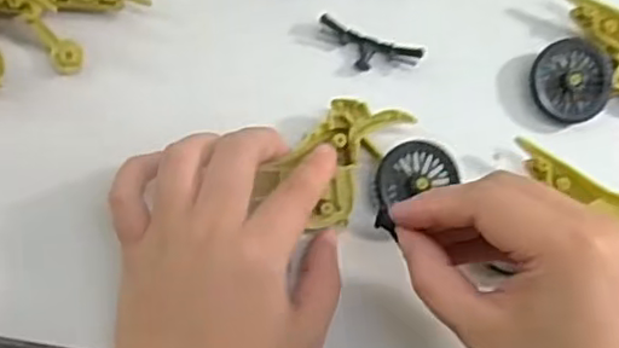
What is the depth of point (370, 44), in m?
0.34
